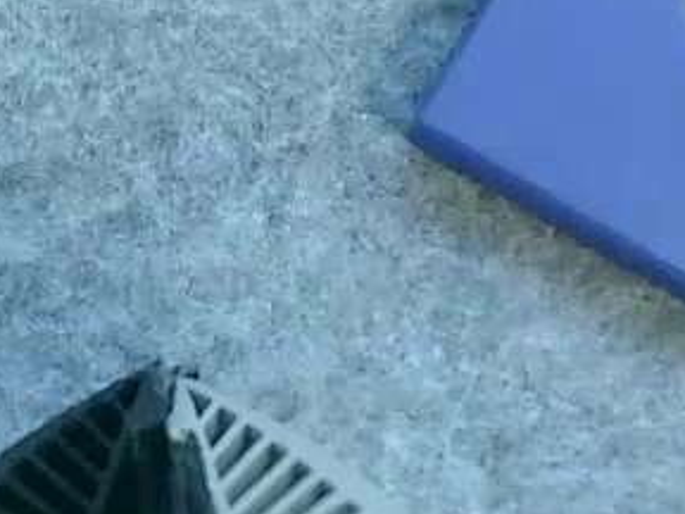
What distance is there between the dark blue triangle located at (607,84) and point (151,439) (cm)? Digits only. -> 6.5
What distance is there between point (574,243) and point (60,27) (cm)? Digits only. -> 6.8
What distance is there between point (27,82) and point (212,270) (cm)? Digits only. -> 3.3
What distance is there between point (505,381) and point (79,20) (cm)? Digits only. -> 6.8
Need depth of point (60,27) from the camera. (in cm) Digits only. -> 13.1
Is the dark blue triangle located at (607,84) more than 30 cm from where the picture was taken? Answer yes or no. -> No.
